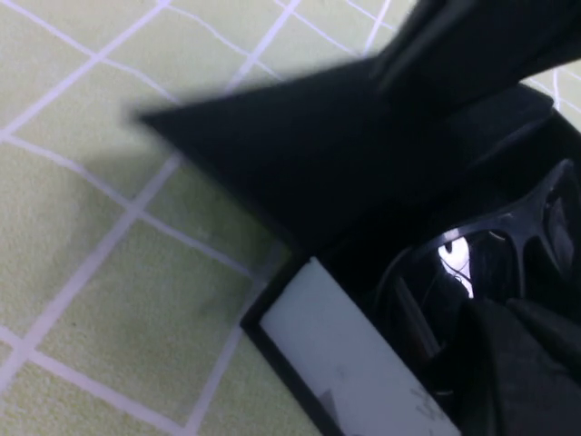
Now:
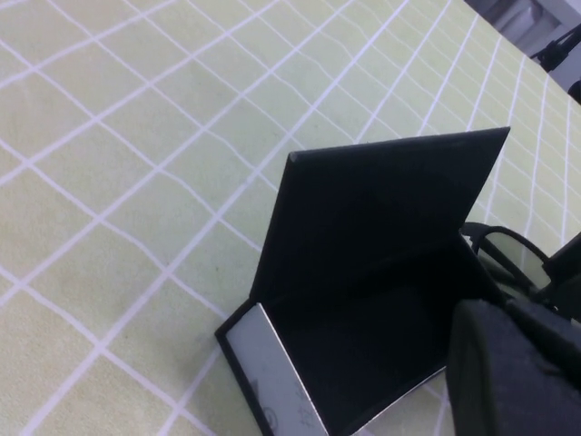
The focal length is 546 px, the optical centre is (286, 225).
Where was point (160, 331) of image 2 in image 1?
[135, 305]
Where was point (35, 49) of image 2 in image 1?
out of view
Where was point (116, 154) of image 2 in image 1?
[25, 39]
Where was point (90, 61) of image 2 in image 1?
out of view
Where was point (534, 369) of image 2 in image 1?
on the gripper
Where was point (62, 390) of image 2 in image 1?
out of view
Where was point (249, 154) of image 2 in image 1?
[236, 37]
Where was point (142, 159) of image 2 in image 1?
[70, 45]
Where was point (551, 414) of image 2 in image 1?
on the gripper
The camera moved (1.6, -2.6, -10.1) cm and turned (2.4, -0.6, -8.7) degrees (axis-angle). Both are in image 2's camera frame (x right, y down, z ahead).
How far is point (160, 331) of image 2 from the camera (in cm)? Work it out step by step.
Same point in image 1: (135, 305)
Lens distortion: small
Corrected for the turn = (135, 305) rotated by (-2.4, 0.6, 8.7) degrees = (128, 305)
Parallax in x = 128 - 160 = -32 px
Pixels from centre = 128 - 286 = -158 px
Depth = (focal length * move right - pixels from centre * move ahead) / parallax = (546 * 1.6 - (-158) * (-10.1)) / (-32) = (873.6 - 1595.8) / (-32) = -722.2 / (-32) = 22.6 cm
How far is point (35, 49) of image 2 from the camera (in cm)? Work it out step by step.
Same point in image 1: out of view, so can't triangulate
Estimated depth ~ 28.4 cm
